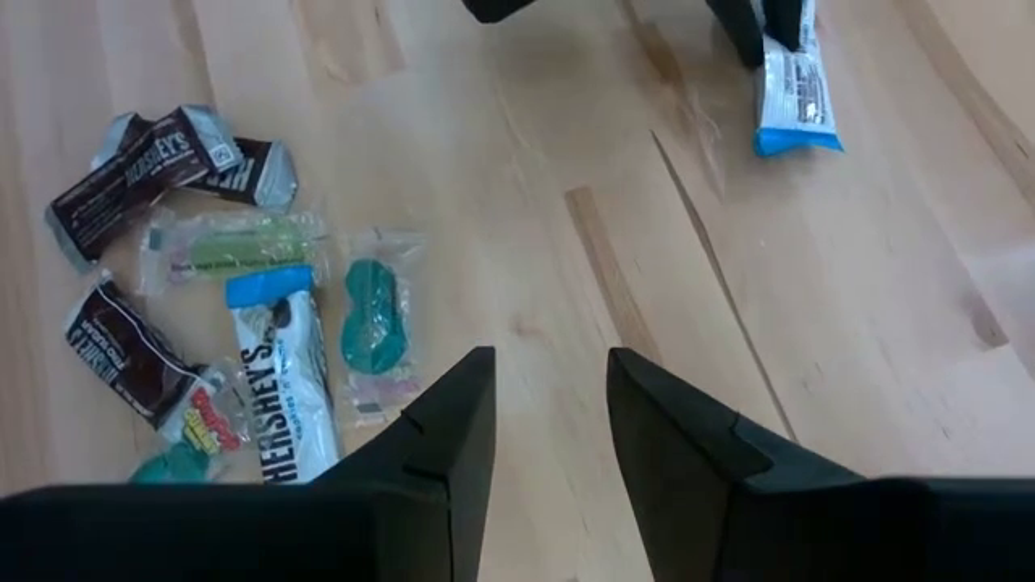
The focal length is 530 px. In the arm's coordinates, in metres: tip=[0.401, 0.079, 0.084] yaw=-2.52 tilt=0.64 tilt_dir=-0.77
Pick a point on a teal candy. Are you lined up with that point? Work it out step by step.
Teal candy: pixel (375, 341)
Going straight down, the gripper lands at: (575, 401)
Offset right in the picture ≈ -0.073 m
Offset up in the picture ≈ 0.020 m
Picture right, in the arm's axes = (cos(yaw), sin(yaw)) = (cos(-2.52), sin(-2.52)) = (-0.813, -0.582)
Picture up, in the arm's axes = (-sin(yaw), cos(yaw)) = (0.582, -0.813)
Move = offset right × picture right + offset up × picture up = -0.073 × (-0.813, -0.582) + 0.020 × (0.582, -0.813) = (0.071, 0.026) m
New position = tip + move = (0.401, 0.079) + (0.071, 0.026) = (0.472, 0.105) m
Length of the move = √(0.071² + 0.026²) = 0.076 m
Lined up (within 0.02 m)? 0.076 ≥ 0.02, so no
